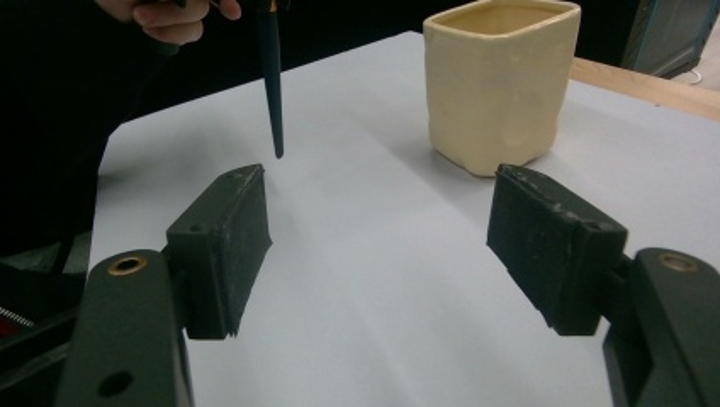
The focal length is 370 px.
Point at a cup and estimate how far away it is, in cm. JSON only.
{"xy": [498, 41], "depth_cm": 21.9}
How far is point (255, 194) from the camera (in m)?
0.10
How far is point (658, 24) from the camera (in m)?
1.32
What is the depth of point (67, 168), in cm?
34.5
